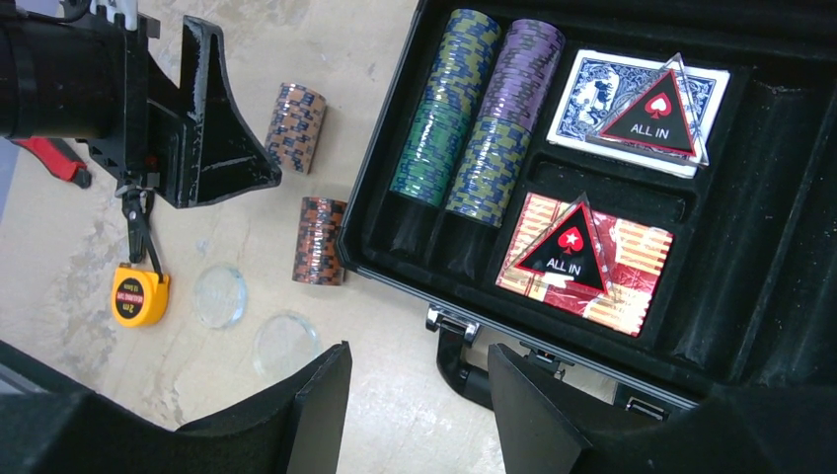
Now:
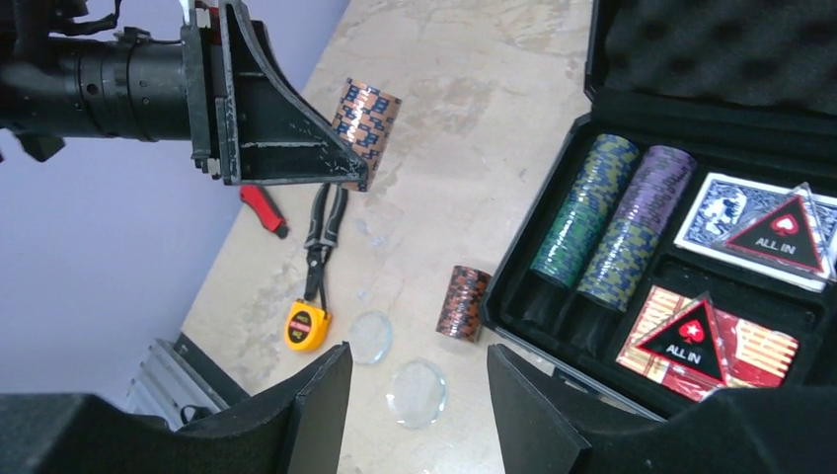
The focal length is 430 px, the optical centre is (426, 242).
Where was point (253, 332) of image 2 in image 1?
[74, 312]
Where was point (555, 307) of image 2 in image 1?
[424, 230]
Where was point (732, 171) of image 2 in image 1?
[603, 46]
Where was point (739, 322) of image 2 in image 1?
[617, 222]
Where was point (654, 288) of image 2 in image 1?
[530, 196]
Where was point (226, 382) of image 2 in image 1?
[52, 376]
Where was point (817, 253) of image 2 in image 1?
[690, 135]
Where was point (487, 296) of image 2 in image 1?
[343, 232]
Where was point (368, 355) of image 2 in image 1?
[223, 316]
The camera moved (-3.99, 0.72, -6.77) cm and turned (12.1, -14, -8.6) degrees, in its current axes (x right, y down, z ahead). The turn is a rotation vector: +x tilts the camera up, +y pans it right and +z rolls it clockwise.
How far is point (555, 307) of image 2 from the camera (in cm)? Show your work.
Match in image 1: (424, 230)
Lens distortion: small
With the camera's turn undone = (424, 230) rotated by (-12.1, 14, 8.6) degrees = (527, 331)
Disparity in x = 527 - 555 = -28 px
Pixels from centre = 527 - 426 = 101 px
Depth = (focal length * move right - pixels from centre * move ahead) / disparity = (430 * (-3.99) - 101 * (-6.77)) / (-28) = (-1715.7 - (-683.77)) / (-28) = -1031.93 / (-28) = 36.9 cm
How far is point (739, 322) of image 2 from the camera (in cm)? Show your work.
Match in image 1: (617, 222)
Lens distortion: small
With the camera's turn undone = (617, 222) rotated by (-12.1, 14, 8.6) degrees = (761, 361)
Disparity in y = 361 - 322 = 39 px
Pixels from centre = 361 - 242 = 119 px
Depth = (focal length * move down - pixels from centre * move ahead) / disparity = (430 * 0.72 - 119 * (-6.77)) / 39 = (309.6 - (-805.63)) / 39 = 1115.23 / 39 = 28.6 cm
